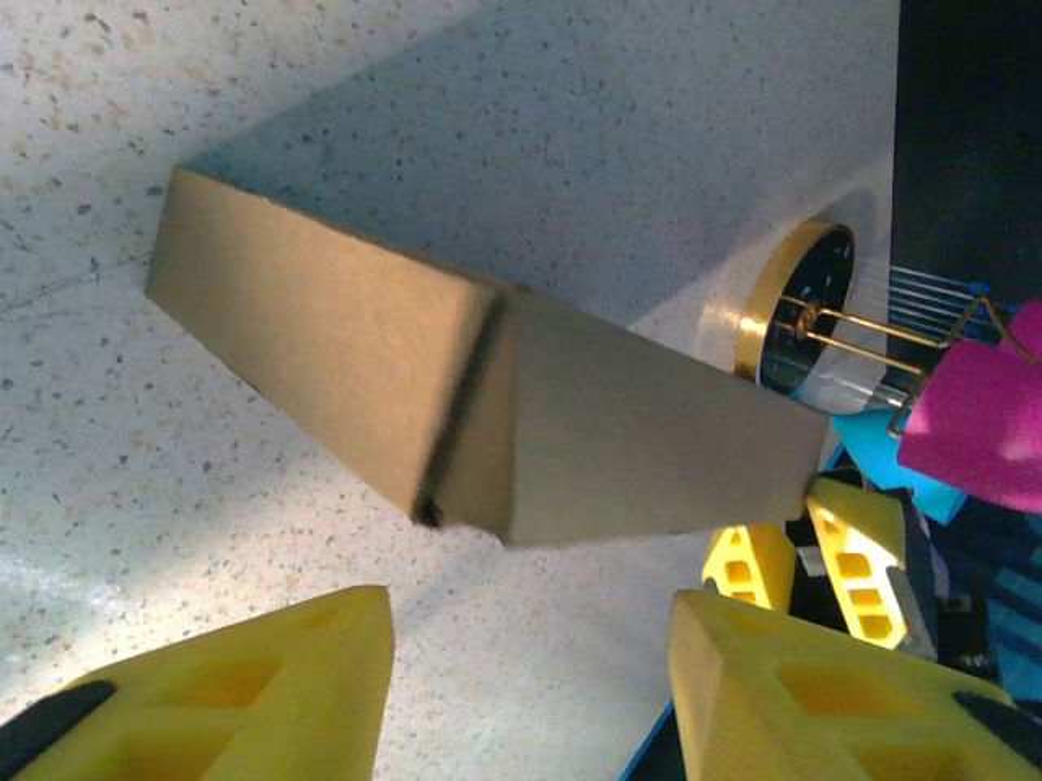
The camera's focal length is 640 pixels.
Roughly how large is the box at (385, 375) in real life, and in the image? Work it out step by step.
True size ≈ 21.3 cm
Edges: (147, 289), (784, 519)
Size in the image = √((784 − 147)² + (519 − 289)²) = 677 px
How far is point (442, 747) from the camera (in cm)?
42.9
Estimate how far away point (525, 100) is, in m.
0.259
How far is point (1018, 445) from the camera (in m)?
0.317
